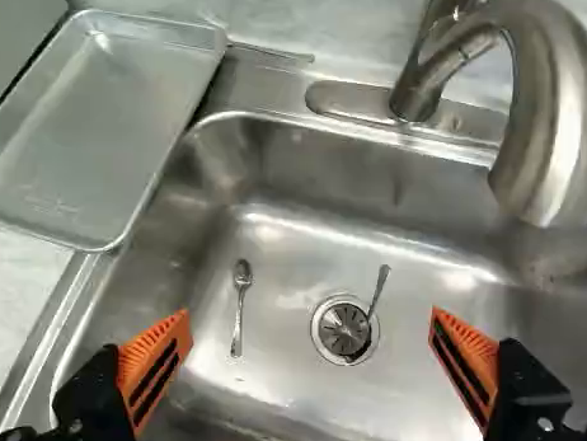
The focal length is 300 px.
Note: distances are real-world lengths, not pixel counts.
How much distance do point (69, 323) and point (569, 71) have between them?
0.408 m

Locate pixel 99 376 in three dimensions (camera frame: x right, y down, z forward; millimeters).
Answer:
(-76, 61, 116)

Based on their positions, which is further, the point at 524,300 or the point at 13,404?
the point at 524,300

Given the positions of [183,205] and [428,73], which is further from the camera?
[183,205]

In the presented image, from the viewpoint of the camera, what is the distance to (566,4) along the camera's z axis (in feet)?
1.032

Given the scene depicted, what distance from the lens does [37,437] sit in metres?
0.102

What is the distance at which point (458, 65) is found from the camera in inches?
9.74

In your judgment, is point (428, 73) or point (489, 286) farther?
point (489, 286)

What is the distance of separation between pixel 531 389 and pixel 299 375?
1.316ft

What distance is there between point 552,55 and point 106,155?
0.405 m

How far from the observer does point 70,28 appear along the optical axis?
17.21 inches

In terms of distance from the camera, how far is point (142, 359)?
0.430ft

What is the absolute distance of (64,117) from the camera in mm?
397

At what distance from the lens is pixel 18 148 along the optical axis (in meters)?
0.379

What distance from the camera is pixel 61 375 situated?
0.895 ft

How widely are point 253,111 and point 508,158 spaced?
1.004ft

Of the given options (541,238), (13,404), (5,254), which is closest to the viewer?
(13,404)

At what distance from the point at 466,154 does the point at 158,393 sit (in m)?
0.370

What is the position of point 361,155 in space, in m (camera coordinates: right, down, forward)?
(0.086, -0.080, 0.385)

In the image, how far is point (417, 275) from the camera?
482mm

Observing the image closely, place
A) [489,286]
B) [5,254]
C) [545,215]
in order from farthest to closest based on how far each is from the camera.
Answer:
[489,286]
[5,254]
[545,215]

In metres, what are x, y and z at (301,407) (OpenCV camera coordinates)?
(0.012, 0.279, 0.428)

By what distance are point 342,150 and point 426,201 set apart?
13.9 cm
